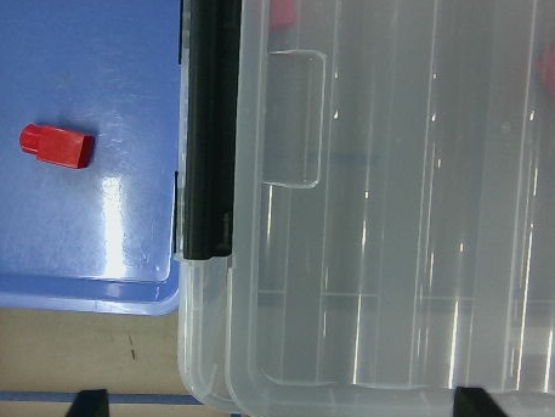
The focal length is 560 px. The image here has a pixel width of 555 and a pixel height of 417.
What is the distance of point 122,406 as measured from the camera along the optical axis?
54.3 centimetres

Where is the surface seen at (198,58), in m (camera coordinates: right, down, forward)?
(-0.048, -0.091, 0.337)

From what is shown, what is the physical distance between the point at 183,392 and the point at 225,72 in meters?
0.33

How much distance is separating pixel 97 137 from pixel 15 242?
0.415 ft

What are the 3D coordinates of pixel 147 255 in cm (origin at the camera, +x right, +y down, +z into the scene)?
(-12.3, 4.5, 52.7)

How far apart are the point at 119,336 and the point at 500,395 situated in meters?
0.34

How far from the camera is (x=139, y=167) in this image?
20.31 inches

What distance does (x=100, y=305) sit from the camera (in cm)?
50.9

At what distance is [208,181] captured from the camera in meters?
0.35

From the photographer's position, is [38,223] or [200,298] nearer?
[200,298]

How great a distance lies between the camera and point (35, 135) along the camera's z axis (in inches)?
18.91

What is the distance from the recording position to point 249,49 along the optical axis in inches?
13.49

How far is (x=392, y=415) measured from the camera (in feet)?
1.19

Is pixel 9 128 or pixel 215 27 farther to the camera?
pixel 9 128

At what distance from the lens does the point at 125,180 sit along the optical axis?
517 millimetres

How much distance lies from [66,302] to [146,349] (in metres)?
0.09

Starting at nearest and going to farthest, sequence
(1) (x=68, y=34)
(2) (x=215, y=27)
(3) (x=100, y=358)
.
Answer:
(2) (x=215, y=27), (1) (x=68, y=34), (3) (x=100, y=358)

